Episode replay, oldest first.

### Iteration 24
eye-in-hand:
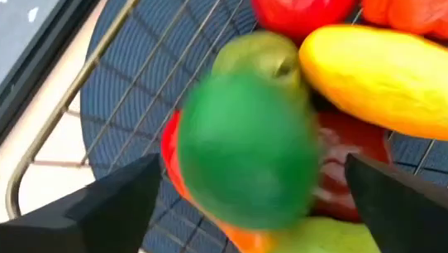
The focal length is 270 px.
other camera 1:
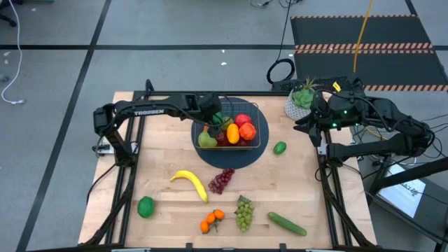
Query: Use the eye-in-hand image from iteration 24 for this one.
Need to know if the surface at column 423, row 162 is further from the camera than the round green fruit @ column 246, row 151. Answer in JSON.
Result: {"estimate": true}
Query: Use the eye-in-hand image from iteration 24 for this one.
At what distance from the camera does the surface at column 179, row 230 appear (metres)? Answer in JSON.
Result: {"estimate_m": 0.234}

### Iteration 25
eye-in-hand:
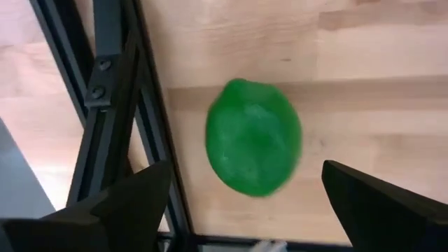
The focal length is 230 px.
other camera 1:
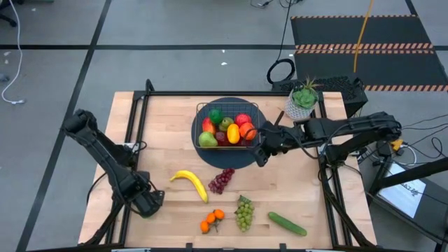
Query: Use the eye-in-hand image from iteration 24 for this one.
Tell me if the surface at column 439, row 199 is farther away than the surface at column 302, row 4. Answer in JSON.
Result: {"estimate": false}
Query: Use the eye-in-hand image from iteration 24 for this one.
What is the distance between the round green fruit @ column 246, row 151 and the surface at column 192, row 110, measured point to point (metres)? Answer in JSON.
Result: {"estimate_m": 0.031}
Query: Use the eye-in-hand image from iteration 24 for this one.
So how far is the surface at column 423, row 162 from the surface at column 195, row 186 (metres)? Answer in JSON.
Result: {"estimate_m": 0.210}
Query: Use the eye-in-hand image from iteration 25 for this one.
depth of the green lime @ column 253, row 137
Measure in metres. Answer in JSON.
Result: {"estimate_m": 0.136}
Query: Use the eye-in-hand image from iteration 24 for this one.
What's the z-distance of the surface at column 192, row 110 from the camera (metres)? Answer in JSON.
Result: {"estimate_m": 0.122}
